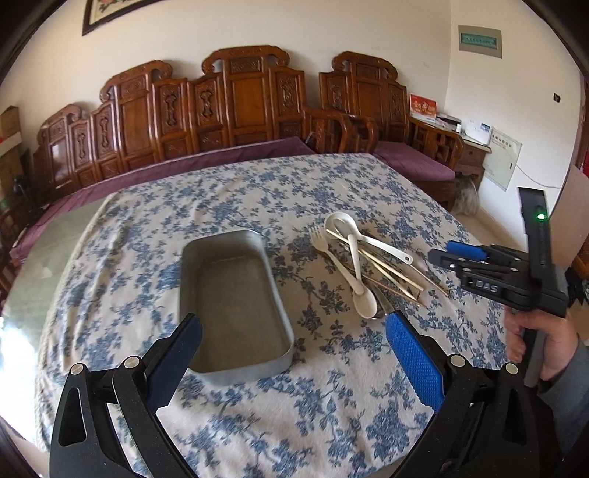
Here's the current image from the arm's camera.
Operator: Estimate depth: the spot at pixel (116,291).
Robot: ~12.1 inches.
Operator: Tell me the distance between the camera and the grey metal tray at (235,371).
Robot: ~7.6 inches.
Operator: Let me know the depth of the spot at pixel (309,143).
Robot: ~46.2 inches.
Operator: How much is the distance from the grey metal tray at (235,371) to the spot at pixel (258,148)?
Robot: ~45.2 inches.
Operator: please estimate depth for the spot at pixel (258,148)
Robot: ~44.0 inches.
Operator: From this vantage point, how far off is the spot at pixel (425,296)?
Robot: ~12.4 inches.
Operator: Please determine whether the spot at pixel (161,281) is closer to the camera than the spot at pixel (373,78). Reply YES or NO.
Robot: YES.
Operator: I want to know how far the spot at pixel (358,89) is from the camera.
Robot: ~47.2 inches.
